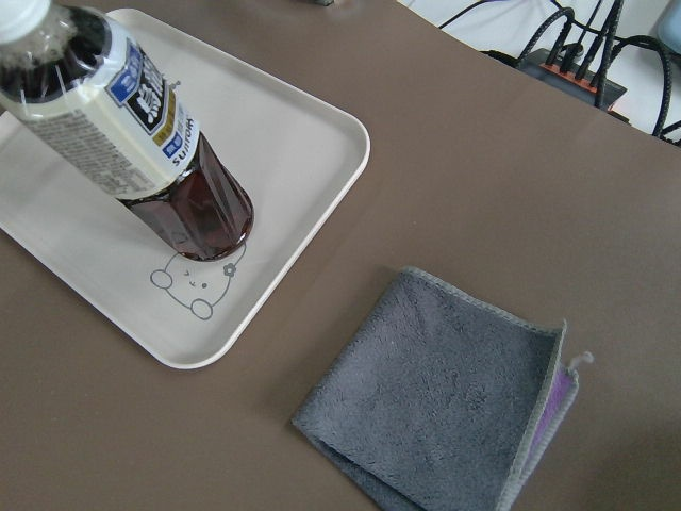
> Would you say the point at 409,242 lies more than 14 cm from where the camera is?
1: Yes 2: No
1
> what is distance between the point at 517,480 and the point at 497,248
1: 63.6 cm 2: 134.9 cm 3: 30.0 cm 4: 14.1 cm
4
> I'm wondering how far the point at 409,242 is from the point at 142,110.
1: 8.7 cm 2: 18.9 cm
2
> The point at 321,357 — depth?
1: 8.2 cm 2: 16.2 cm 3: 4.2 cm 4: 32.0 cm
4
